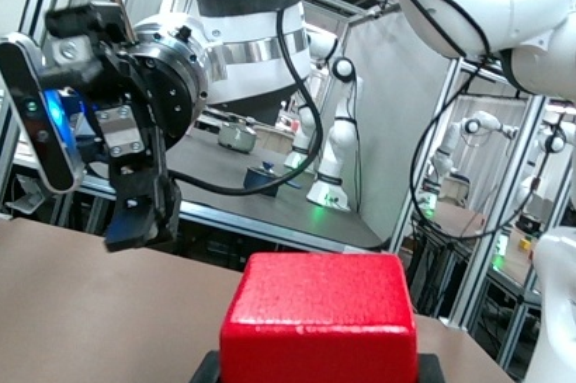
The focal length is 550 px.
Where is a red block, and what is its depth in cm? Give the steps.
Location: (318, 337)
Edges: (222, 371), (416, 371)
Apparent span = 416 − 222 = 194 px
True span ≈ 4.8 cm
Depth = focal length × true span ÷ apparent span = 550 × 4.8 ÷ 194 = 13.6 cm
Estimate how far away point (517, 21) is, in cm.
58.0
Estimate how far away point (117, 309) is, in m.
0.965
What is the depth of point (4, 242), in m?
1.087
